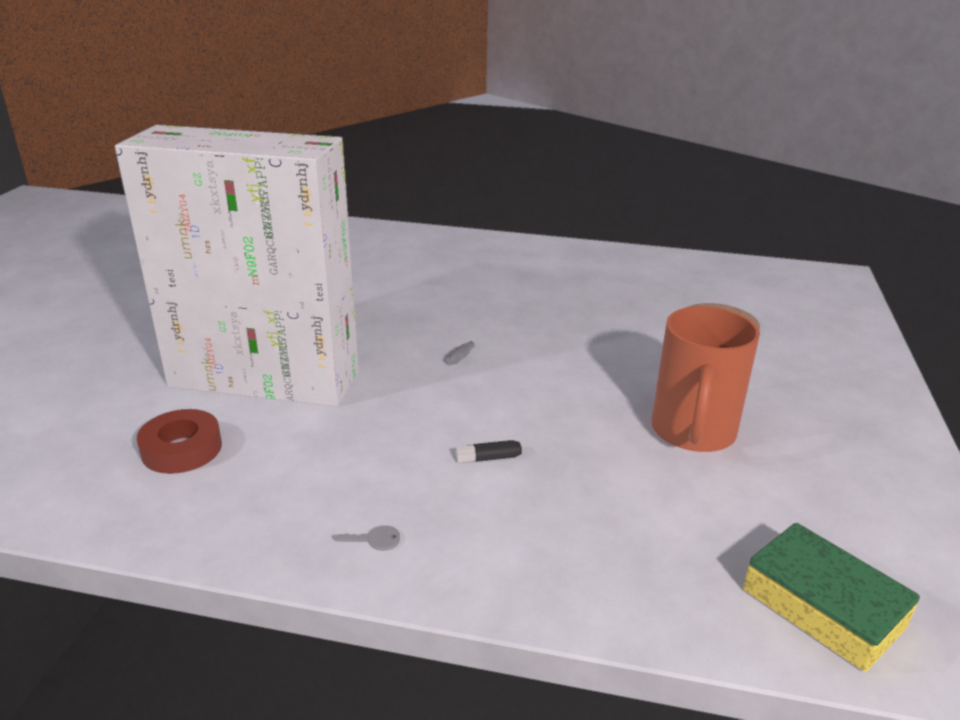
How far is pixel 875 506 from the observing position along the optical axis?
624mm

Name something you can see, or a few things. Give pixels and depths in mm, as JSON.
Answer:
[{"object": "key", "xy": [375, 538], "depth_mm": 580}, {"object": "plug", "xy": [489, 451], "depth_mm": 658}]

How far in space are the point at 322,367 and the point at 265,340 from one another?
2.15 inches

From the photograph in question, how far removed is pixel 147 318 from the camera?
0.866 metres

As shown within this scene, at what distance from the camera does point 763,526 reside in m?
0.602

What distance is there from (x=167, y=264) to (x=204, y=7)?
3.548 metres

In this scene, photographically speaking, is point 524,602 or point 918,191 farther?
point 918,191

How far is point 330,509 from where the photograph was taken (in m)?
0.610

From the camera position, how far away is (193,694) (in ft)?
4.546

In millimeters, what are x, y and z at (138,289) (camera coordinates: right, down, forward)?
(-393, -81, 925)

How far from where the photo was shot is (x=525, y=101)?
5068 mm

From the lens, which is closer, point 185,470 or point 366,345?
point 185,470

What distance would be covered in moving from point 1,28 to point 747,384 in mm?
3521

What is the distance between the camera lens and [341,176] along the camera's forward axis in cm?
67.3

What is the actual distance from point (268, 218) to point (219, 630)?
110.6cm

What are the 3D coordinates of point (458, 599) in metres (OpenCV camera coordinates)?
(-0.014, 0.160, 0.536)

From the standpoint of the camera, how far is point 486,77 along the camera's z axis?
17.112ft

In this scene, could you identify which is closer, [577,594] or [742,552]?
[577,594]
